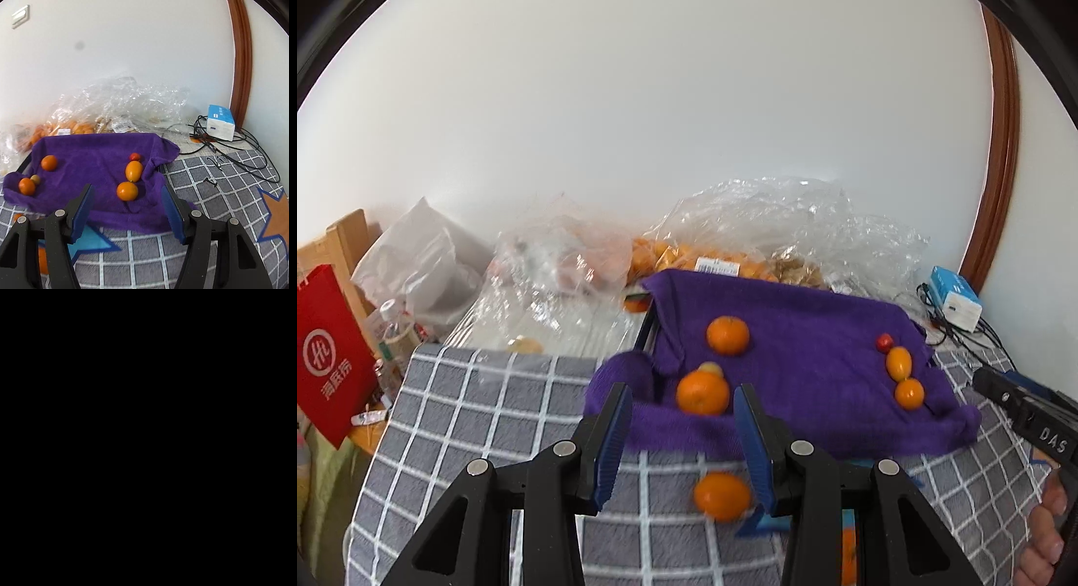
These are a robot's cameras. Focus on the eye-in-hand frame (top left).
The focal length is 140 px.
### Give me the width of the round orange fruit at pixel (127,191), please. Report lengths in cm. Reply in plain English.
3.5 cm or so.

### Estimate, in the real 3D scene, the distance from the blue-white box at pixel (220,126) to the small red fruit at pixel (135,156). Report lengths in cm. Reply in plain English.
They're about 25.9 cm apart.

